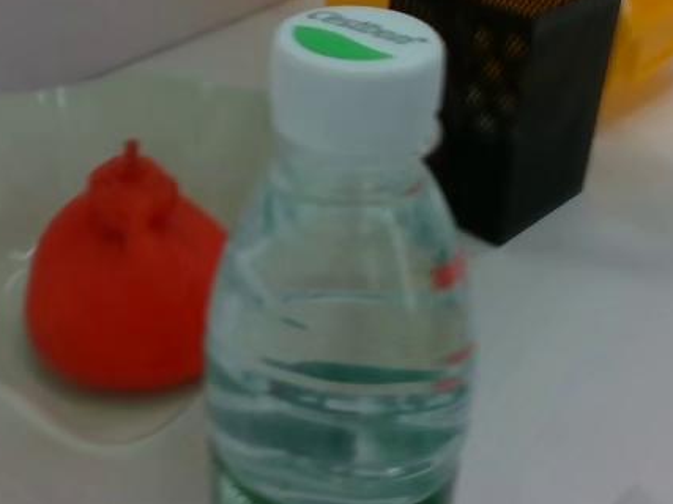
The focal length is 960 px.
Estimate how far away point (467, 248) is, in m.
0.422
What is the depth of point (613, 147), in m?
0.499
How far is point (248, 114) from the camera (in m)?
0.431
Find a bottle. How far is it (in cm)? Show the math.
Pixel: (342, 329)
Edges: (219, 270), (462, 270)
Apparent size = 462 - 219 = 243 px
True size ≈ 5.2 cm
Depth = focal length · true size / apparent size = 960 · 5.2 / 243 = 20.5 cm
